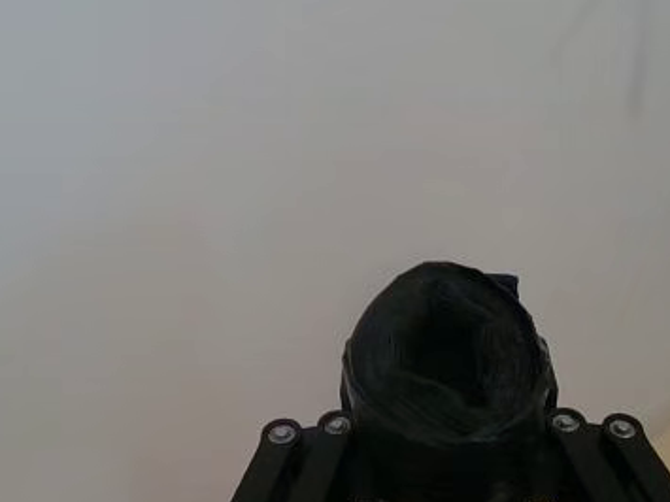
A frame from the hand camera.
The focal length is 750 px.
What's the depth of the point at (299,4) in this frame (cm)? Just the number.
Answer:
38.9
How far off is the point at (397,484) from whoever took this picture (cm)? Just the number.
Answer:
14.8
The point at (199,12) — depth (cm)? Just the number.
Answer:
36.9
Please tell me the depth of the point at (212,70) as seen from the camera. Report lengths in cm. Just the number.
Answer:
37.7
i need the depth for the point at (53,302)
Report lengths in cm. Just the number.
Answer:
36.3
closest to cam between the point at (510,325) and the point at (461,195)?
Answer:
point at (510,325)
